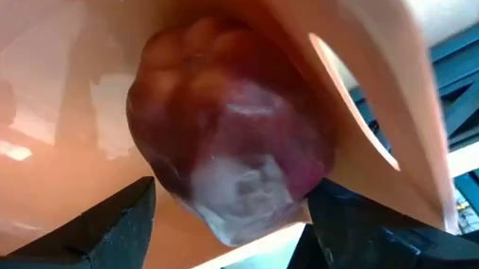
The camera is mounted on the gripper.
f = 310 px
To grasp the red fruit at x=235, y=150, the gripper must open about 7 centimeters.
